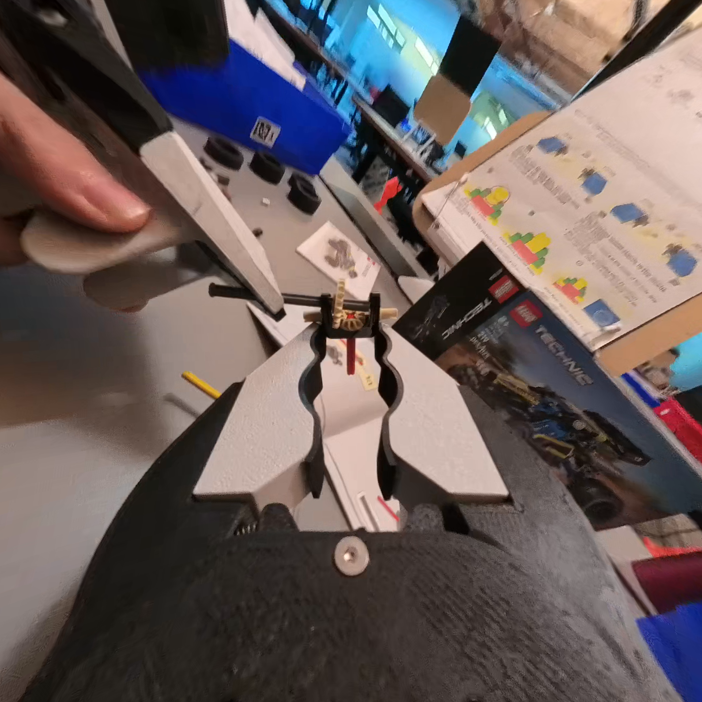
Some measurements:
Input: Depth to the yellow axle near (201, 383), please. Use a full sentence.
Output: From where the picture was taken, the yellow axle near (201, 383) is about 15.6 cm away.
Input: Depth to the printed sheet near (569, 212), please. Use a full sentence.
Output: From where the picture was taken, the printed sheet near (569, 212) is about 36.4 cm away.
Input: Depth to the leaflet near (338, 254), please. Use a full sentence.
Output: From where the picture was taken, the leaflet near (338, 254) is about 39.9 cm away.
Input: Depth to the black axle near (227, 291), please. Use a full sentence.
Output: From where the picture was taken, the black axle near (227, 291) is about 11.4 cm away.
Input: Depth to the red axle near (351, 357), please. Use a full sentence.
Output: From where the picture was taken, the red axle near (351, 357) is about 13.8 cm away.
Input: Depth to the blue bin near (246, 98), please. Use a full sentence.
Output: From where the picture was taken, the blue bin near (246, 98) is about 37.5 cm away.
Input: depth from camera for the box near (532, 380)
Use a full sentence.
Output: The z-distance from the camera to the box near (532, 380) is 26.0 cm.
